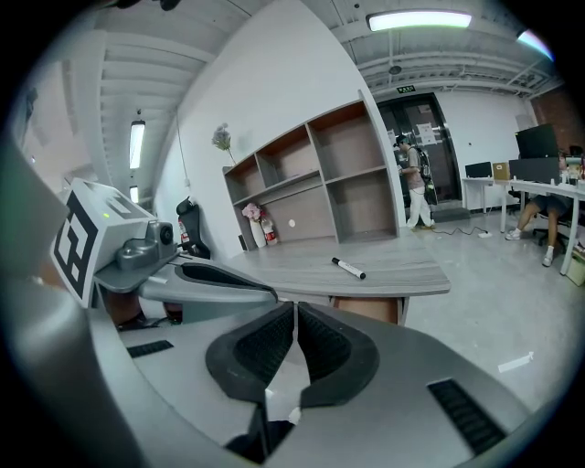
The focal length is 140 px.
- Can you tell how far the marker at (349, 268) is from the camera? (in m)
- Roughly 0.36 m
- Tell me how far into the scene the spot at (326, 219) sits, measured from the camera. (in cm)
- Roughly 73 cm
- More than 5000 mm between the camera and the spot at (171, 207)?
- No
